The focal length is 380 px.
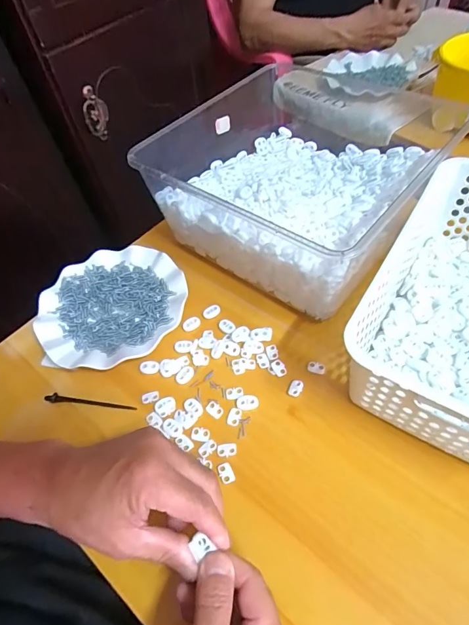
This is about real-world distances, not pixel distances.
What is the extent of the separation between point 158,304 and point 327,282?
0.213 m

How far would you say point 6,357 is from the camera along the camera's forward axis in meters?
0.808

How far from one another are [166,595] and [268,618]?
0.354 feet

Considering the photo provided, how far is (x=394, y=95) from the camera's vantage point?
0.731 m

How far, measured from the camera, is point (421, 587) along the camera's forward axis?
29.1 centimetres

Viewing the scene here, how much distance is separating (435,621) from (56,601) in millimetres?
319

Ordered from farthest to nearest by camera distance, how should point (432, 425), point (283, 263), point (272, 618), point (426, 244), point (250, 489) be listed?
point (426, 244)
point (283, 263)
point (250, 489)
point (432, 425)
point (272, 618)

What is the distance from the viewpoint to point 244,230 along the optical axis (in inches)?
16.49

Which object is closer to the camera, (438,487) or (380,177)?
(438,487)

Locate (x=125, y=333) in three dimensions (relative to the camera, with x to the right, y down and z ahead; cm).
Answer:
(-13.0, 2.5, 45.9)

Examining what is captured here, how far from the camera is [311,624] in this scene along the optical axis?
28.7 centimetres

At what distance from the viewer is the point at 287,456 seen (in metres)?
0.364

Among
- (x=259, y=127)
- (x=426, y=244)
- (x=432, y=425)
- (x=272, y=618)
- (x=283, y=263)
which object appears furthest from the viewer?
(x=259, y=127)

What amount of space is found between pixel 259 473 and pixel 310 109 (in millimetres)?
710

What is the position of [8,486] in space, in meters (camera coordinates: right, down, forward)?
(-0.155, 0.119, 0.262)

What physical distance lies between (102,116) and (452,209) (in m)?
0.600

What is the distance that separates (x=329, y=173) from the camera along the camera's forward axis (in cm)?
53.9

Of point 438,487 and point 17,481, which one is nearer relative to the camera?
point 17,481

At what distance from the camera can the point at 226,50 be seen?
39.32 inches

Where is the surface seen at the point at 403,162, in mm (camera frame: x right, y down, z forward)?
(218, -193, 490)

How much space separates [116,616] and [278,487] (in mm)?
186

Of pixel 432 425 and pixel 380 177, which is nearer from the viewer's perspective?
pixel 432 425

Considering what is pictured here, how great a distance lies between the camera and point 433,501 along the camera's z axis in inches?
12.88
